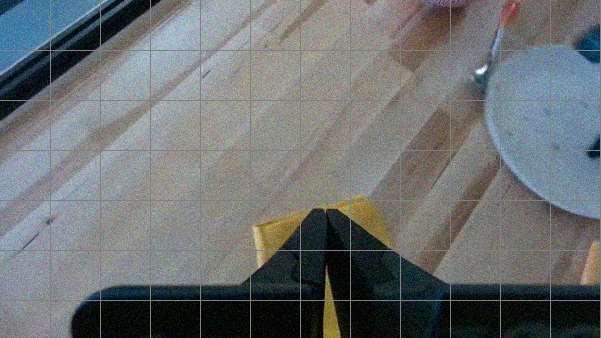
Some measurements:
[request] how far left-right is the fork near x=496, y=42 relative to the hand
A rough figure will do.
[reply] Right 222 millimeters
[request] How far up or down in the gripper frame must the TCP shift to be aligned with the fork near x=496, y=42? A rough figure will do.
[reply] Up 78 millimeters
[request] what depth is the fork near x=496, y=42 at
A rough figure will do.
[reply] 363 millimeters
